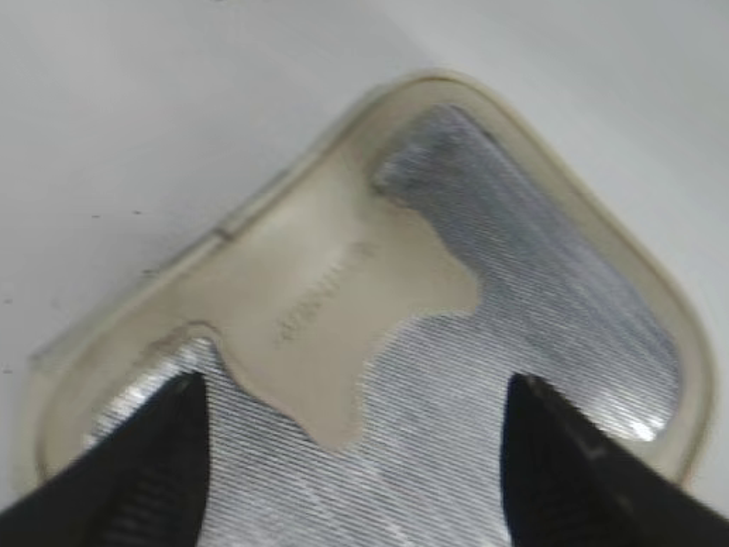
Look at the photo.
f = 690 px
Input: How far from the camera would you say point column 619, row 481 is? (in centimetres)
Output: Approximately 8.6 centimeters.
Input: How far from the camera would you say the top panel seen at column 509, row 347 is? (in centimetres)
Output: Approximately 20.9 centimeters.
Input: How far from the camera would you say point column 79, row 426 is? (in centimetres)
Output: Approximately 16.8 centimeters.
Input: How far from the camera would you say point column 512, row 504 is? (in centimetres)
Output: Approximately 11.6 centimeters.
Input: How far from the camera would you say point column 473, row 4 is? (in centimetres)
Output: Approximately 43.9 centimeters.
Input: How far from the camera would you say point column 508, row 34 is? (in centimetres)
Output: Approximately 43.6 centimeters.
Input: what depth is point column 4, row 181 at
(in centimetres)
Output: Approximately 32.2 centimeters.
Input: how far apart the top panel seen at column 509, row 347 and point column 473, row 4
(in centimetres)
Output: Approximately 30.2 centimeters.
